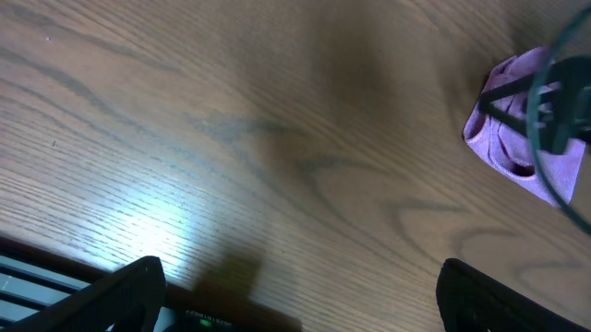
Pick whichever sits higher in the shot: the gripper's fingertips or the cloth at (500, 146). the cloth at (500, 146)
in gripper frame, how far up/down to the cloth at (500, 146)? down: 2.2 in
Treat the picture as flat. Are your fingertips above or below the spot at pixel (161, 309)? above
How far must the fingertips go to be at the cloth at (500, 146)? 13.5 in
